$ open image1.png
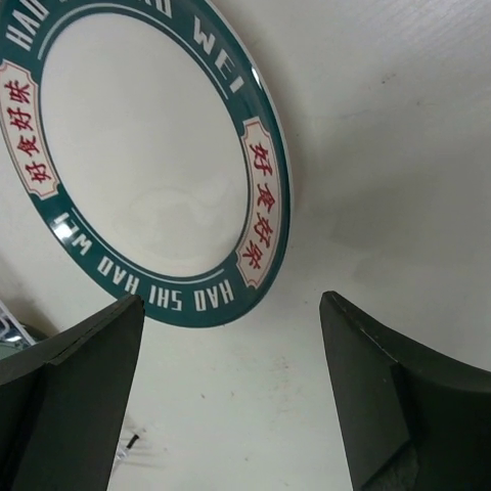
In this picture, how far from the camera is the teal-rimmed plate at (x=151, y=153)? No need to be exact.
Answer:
Roughly 185 mm.
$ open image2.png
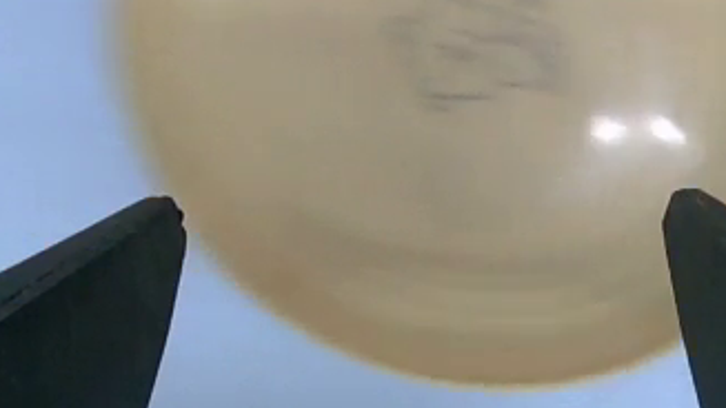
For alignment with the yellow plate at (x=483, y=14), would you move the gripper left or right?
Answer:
Should be right.
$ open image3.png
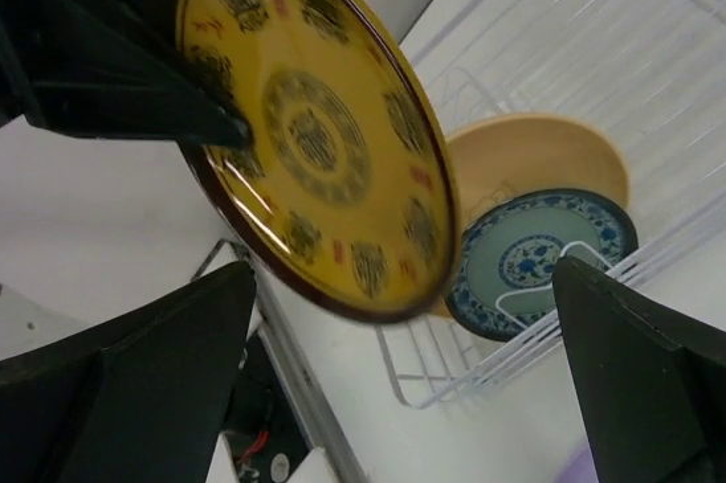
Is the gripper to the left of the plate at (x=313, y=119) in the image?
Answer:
no
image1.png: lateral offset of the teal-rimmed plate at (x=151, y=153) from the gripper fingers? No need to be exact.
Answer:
Something like 37 mm left.
